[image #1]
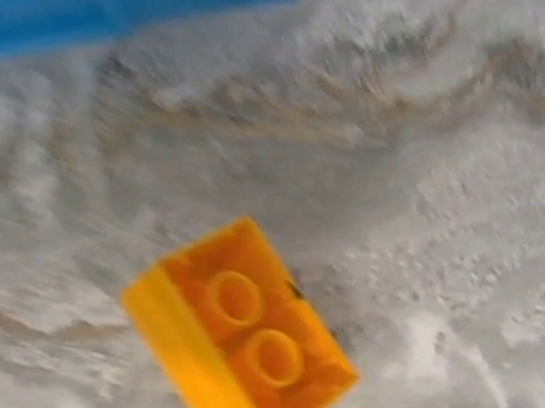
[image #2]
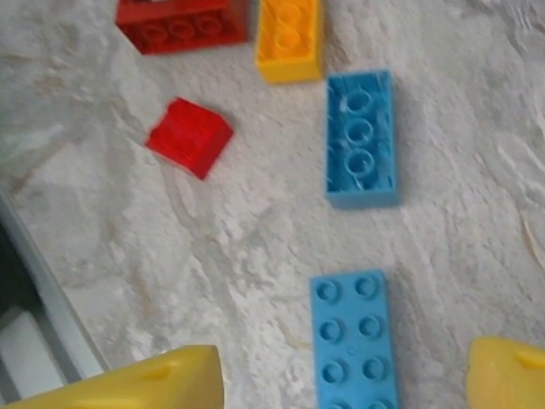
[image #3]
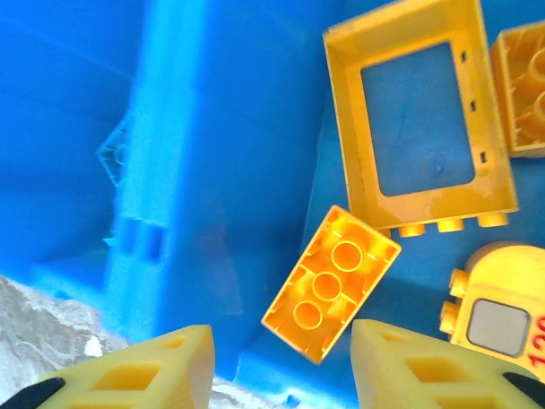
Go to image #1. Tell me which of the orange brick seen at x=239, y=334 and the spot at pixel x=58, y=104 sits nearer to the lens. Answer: The orange brick seen at x=239, y=334.
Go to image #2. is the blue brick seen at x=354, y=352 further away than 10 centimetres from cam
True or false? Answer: True.
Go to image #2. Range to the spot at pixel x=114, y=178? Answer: I'd estimate 30.2 centimetres.
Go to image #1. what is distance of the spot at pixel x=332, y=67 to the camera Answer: Maybe 19.6 centimetres.
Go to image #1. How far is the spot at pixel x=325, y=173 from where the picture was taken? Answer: Approximately 19.2 centimetres.
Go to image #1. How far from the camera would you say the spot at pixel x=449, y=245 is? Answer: About 18.9 centimetres.
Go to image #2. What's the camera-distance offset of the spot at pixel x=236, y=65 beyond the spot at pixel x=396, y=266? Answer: Looks like 6.6 centimetres.
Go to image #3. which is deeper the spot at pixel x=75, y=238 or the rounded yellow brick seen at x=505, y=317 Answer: The spot at pixel x=75, y=238 is deeper.
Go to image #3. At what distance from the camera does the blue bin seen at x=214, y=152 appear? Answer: 11.4 centimetres from the camera.
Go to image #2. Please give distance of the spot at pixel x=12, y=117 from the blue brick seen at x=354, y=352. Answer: ~25.4 centimetres
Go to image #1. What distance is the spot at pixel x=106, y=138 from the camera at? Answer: Around 19.5 centimetres.
